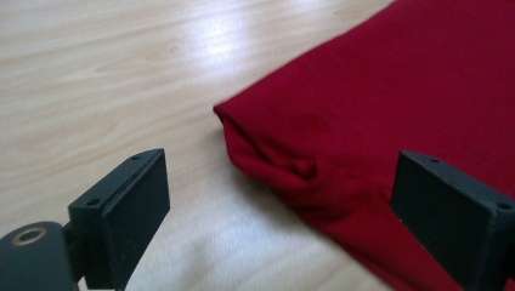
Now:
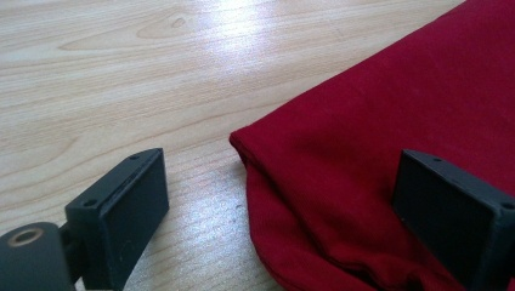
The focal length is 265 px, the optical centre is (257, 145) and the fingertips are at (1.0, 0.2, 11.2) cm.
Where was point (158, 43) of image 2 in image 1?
[161, 62]
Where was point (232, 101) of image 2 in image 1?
[217, 94]
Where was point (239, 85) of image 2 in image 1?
[221, 85]
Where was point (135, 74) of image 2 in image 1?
[148, 83]
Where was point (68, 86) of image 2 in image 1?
[105, 94]
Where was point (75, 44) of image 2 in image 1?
[106, 67]
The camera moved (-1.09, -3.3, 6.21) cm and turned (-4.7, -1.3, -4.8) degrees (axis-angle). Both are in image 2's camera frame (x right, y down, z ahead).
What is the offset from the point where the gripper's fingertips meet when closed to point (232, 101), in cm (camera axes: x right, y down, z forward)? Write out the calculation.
Same point in image 1: (217, 94)
Lens distortion: small
With the camera's turn undone = (217, 94) rotated by (4.7, 1.3, 4.8) degrees = (228, 68)
Shift in y = 68 − 101 = -33 px
Pixels from centre = 68 − 145 = -77 px
Depth = (focal length × move down − pixels from centre × move ahead) / shift = (265 × (-3.3) − (-77) × 6.21) / (-33) = (-874.5 − (-478.17)) / (-33) = -396.33 / (-33) = 12.0 cm
Right of the camera = (x − centre x) × depth / focal length = (232 − 257) × 12.0 / 265 = -1.1 cm
Down from the camera = (y − centre y) × depth / focal length = (101 − 145) × 12.0 / 265 = -2.0 cm
From the fingertips = (right, down, depth) − fingertips = (-1.1, -2.0, 12.0) − (1.0, 0.2, 11.2) = (-2.1, -2.2, 0.8) cm
Between the fingers? no
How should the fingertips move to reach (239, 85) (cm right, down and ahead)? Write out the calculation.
Same point in image 1: (221, 85)
Lens distortion: small
With the camera's turn undone = (221, 85) rotated by (4.7, 1.3, 4.8) degrees = (233, 59)
Shift in y = 59 − 85 = -26 px
Pixels from centre = 59 − 145 = -86 px
Depth = (focal length × move down − pixels from centre × move ahead) / shift = (265 × (-3.3) − (-86) × 6.21) / (-26) = (-874.5 − (-534.06)) / (-26) = -340.44 / (-26) = 13.1 cm
Right of the camera = (x − centre x) × depth / focal length = (239 − 257) × 13.1 / 265 = -0.9 cm
Down from the camera = (y − centre y) × depth / focal length = (85 − 145) × 13.1 / 265 = -3.0 cm
From the fingertips = (right, down, depth) − fingertips = (-0.9, -3.0, 13.1) − (1.0, 0.2, 11.2) = (-1.9, -3.2, 1.9) cm
Between the fingers? no
